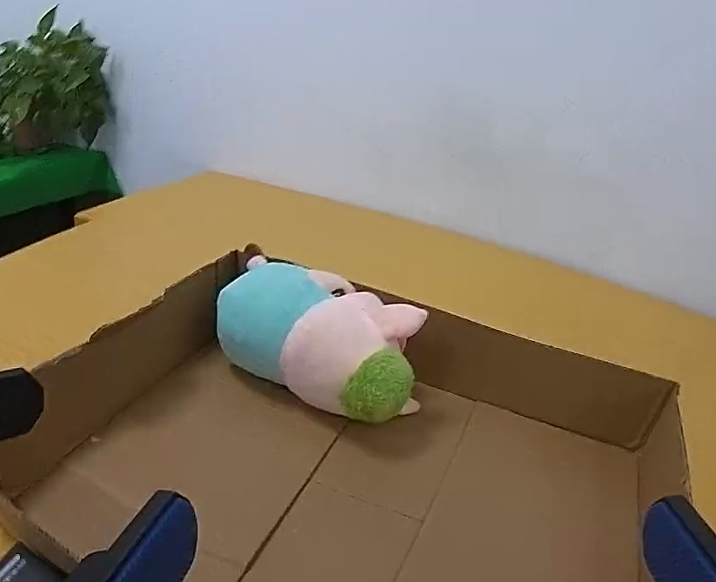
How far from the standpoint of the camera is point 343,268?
2.483ft

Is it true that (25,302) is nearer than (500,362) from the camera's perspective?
No

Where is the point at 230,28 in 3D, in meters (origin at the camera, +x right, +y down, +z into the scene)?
(-0.283, -0.561, 1.024)

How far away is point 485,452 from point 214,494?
0.741 ft

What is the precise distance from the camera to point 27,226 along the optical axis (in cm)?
112.8

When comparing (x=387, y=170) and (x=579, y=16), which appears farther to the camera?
(x=387, y=170)

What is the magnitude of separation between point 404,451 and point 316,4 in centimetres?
87.6

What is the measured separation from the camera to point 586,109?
2.719ft

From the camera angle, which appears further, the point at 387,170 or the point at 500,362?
the point at 387,170

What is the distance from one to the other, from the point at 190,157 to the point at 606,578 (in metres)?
1.147

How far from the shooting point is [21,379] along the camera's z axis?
0.409 feet

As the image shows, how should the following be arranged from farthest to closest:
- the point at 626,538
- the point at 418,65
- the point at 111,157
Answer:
the point at 111,157
the point at 418,65
the point at 626,538

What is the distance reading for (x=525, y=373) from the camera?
46.5 centimetres

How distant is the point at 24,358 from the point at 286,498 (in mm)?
308

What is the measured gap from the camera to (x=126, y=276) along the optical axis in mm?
638

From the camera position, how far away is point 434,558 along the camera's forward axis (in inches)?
12.70

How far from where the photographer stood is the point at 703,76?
0.722 meters

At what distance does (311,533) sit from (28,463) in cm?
21.0

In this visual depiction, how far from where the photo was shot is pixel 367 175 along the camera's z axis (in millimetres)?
1029

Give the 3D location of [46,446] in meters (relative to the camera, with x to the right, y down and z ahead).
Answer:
(-0.230, 0.106, 0.330)

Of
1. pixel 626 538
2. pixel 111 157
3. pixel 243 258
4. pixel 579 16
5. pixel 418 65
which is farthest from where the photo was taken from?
pixel 111 157

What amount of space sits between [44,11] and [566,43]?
4.507 feet

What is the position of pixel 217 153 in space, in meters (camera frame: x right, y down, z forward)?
(-0.315, -0.307, 1.139)
